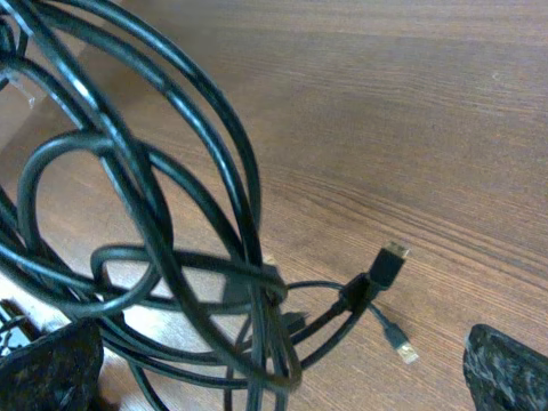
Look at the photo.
What's the depth to the point at 453,368, in metres? Digits only.
0.31
What's the depth to the point at 480,104, in metres? Digits only.
0.41
What's the depth to the point at 143,135, in metres? Digits only.
0.65
What's the depth to the point at 420,186, in metres? Digits only.
0.40
What's the depth to the point at 496,313, in metres? Digits only.
0.31
What's the depth to the point at 8,290, in metres? Digits only.
0.62
Along the viewing direction, how far away is the point at 509,267, in metres? Digits only.
0.33
